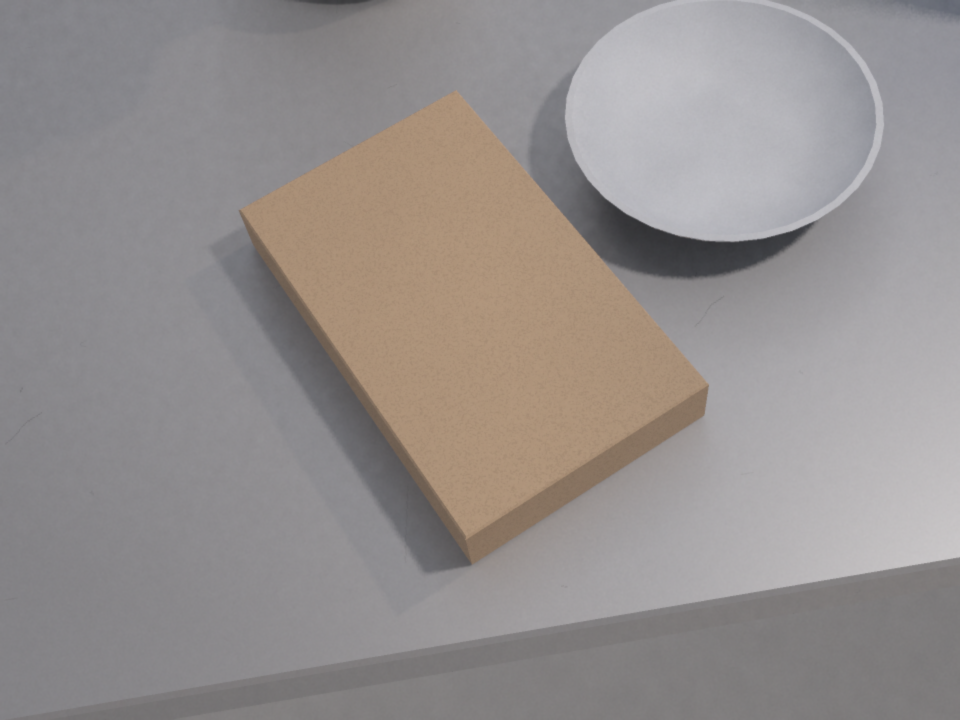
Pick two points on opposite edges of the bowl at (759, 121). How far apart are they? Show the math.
Physical span ≈ 13.0 cm
Edges: (565, 121), (883, 121)
Apparent span = 883 - 565 = 318 px
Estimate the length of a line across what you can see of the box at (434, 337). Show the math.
Physical span ≈ 10.9 cm
Edges: (355, 392), (582, 237)
Apparent span = sqrt((582 - 355)^2 + (392 - 237)^2) = 275 px
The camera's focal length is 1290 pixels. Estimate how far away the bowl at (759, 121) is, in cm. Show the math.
Depth = focal length * physical span / apparent span = 1290 * 13.0 / 318 = 52.7 cm
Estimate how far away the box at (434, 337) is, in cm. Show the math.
Depth = focal length * physical span / apparent span = 1290 * 10.9 / 275 = 51.1 cm
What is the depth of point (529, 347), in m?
0.491
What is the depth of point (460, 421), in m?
0.478
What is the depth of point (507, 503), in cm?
46.0
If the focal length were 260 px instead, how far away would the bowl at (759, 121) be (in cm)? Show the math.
Depth = focal length * physical span / apparent span = 260 * 13.0 / 318 = 10.6 cm
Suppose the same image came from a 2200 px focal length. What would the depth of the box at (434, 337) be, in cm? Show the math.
Depth = focal length * physical span / apparent span = 2200 * 10.9 / 275 = 87.2 cm
